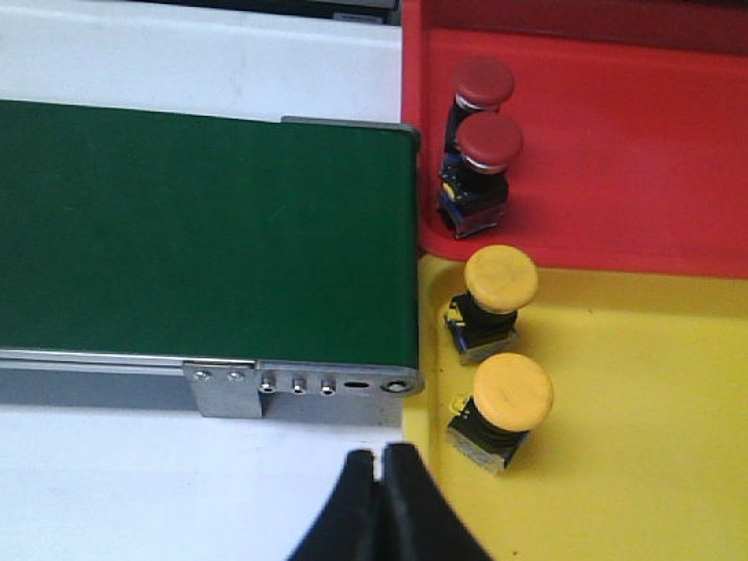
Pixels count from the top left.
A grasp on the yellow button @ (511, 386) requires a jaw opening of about 3.6 cm.
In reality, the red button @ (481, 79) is 3.5 cm wide.
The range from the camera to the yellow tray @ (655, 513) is 36.3 cm.
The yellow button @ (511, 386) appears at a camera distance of 31.1 cm.
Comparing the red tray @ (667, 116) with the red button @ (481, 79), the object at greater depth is the red tray.
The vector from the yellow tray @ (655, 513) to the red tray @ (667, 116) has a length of 29.6 cm.
